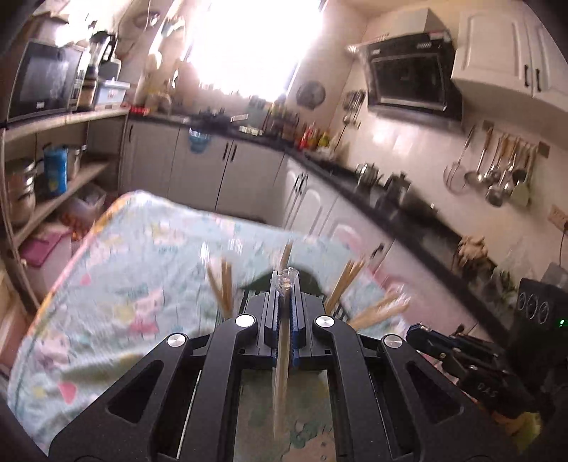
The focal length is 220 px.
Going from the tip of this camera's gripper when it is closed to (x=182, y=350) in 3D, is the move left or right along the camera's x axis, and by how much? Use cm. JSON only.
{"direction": "left", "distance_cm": 3.5}

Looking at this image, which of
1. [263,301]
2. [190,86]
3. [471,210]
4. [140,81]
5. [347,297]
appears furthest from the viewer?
[190,86]

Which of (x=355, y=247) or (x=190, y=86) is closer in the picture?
(x=355, y=247)

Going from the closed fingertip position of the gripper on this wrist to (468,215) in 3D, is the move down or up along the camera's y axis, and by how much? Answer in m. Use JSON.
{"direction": "up", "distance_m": 0.092}

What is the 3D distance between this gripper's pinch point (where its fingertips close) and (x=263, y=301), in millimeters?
35

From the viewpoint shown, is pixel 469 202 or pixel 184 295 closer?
pixel 184 295

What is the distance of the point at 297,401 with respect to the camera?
243 mm

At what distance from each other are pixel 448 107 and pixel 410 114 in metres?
0.328

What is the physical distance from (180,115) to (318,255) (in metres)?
1.821

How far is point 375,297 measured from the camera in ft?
1.812

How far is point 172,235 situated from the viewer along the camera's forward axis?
0.484 meters

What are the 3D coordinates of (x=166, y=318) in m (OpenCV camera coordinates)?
(-0.187, 0.147, 0.292)

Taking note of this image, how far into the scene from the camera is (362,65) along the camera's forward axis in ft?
4.251

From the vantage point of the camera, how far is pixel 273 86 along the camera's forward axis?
1.904 meters

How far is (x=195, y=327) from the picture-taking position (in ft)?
0.990

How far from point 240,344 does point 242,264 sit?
431 mm

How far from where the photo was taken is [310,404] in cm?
24.2

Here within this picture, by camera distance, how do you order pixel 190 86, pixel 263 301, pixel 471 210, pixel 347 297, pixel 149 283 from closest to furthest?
pixel 263 301, pixel 149 283, pixel 347 297, pixel 471 210, pixel 190 86

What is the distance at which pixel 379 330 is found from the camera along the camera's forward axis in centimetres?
42.7

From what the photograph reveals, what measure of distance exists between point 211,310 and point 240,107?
6.568ft

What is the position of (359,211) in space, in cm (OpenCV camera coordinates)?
(30.0, -5.8, 82.9)

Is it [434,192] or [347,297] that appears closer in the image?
[347,297]

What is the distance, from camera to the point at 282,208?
1553mm

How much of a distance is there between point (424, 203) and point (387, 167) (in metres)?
0.574

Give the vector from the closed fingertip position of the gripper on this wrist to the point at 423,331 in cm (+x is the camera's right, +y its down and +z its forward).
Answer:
(11.9, 5.5, 1.2)

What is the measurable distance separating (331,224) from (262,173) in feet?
2.863

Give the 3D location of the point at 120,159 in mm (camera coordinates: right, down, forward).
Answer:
(-1195, -495, 1220)
